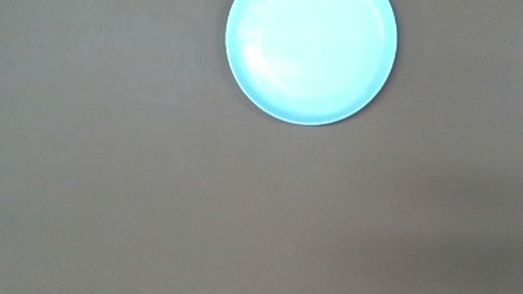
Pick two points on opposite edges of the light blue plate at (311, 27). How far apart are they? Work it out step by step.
Physical span ≈ 18.4 cm
Opposite edges: (227, 38), (397, 38)
Span in pixels = 397 − 227 = 170 px
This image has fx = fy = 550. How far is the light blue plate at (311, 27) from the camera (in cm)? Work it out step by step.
Depth = focal length × physical span / span in pixels = 550 × 18.4 / 170 = 59.5 cm
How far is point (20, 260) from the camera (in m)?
0.636
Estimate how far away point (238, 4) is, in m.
0.588
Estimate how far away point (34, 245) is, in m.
0.634
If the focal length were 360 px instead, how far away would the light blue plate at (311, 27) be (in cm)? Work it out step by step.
Depth = focal length × physical span / span in pixels = 360 × 18.4 / 170 = 39.0 cm
